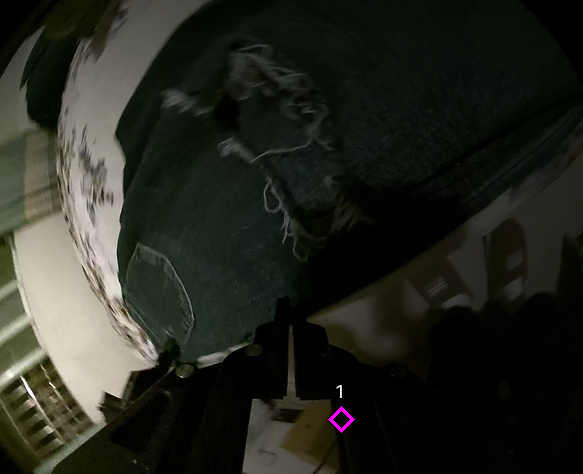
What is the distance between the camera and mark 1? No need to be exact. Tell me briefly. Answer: Maybe 2 inches.
